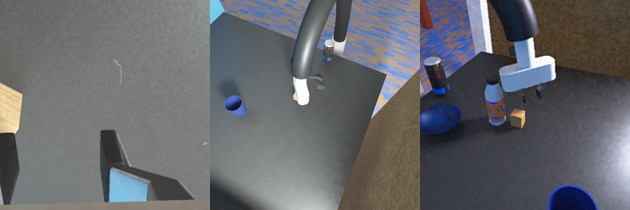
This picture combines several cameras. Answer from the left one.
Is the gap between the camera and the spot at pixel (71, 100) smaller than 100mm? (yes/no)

No

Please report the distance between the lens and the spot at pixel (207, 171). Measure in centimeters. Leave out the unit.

27.3

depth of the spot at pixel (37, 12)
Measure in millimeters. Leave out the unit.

166

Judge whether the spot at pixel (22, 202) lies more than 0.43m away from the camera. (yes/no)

No

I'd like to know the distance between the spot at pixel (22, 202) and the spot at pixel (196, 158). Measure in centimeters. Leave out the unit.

16.6

